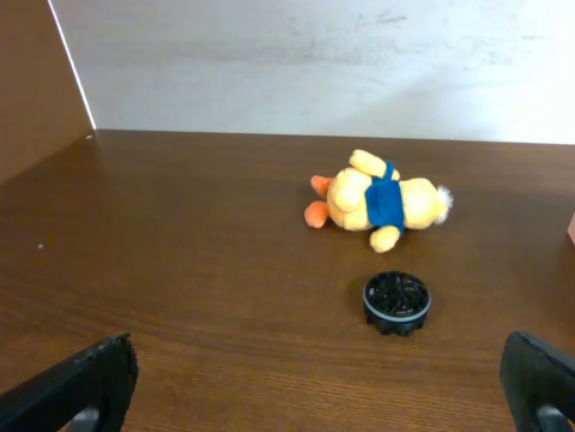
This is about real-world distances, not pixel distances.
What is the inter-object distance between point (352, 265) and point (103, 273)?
239 mm

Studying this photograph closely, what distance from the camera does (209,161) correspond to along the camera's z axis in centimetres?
57.7

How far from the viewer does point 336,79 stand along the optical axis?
0.563m

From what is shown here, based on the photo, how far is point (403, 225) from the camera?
0.370m

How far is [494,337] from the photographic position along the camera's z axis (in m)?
0.280

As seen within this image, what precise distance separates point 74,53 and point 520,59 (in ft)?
2.203

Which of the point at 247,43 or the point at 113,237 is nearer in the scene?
the point at 113,237

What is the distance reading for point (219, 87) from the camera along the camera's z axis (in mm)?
618

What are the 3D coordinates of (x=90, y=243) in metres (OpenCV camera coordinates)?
(-0.209, 0.029, 0.433)

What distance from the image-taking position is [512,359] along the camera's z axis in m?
0.087

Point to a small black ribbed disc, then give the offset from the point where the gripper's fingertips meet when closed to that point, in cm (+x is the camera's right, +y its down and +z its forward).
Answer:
(399,300), offset (7.9, 3.1, 19.9)

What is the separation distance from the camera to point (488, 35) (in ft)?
1.571

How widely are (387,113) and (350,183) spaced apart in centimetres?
24.9

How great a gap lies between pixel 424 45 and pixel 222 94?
0.311 m

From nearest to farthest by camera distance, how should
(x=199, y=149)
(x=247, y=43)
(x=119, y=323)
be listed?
(x=119, y=323)
(x=247, y=43)
(x=199, y=149)

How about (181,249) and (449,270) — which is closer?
(449,270)

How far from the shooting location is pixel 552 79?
0.487 m

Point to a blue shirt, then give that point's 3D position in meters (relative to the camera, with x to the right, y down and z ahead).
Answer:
(380, 204), at (0.089, -0.011, 0.366)

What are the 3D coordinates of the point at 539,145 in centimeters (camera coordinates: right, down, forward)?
(36.5, -10.2, 53.0)
